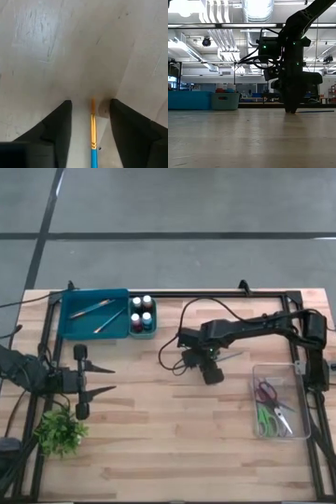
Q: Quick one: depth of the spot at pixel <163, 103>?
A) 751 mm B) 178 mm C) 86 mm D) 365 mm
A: C
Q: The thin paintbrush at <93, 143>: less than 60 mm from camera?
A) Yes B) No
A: B
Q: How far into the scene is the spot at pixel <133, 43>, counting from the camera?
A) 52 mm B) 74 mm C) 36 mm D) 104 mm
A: B
